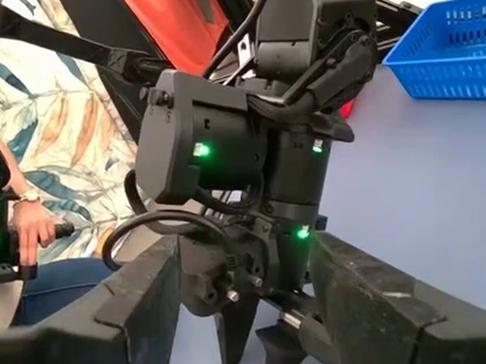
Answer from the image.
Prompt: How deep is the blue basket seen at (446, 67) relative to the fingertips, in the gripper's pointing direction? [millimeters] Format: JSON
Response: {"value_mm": 286}

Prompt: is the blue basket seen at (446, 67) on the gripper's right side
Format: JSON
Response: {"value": true}

